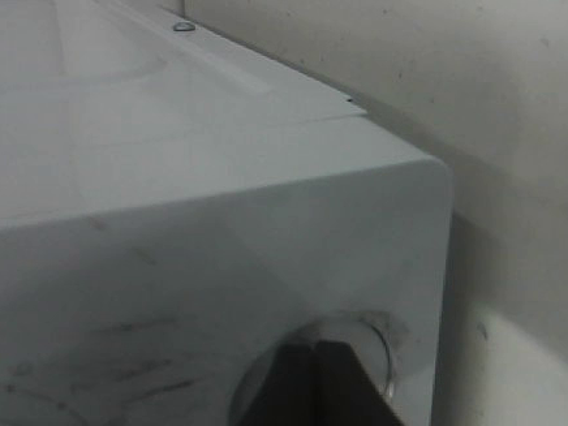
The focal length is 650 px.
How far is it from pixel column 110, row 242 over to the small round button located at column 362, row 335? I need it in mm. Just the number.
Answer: 52
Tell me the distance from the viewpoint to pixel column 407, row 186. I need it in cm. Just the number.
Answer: 11.7
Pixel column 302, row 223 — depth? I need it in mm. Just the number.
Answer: 109
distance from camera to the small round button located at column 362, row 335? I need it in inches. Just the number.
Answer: 4.9
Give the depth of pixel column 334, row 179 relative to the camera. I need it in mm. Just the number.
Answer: 110
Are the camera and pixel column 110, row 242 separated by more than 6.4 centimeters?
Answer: yes
